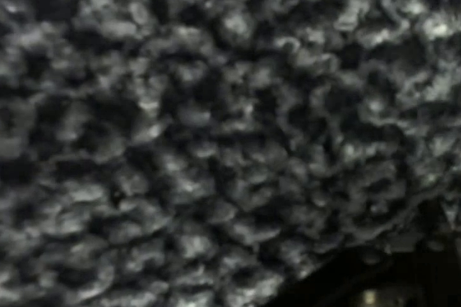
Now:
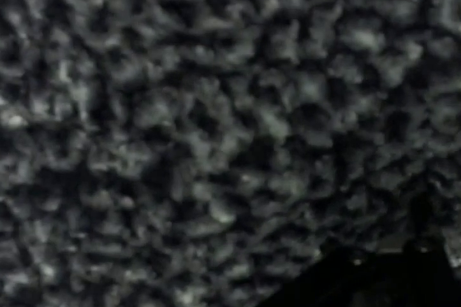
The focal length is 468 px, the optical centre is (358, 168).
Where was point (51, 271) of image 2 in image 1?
out of view
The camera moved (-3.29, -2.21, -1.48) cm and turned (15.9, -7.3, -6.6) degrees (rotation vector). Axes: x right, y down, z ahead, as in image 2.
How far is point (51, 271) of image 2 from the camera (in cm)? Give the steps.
Same point in image 1: out of view, so can't triangulate
Estimated depth ≈ 14.6 cm
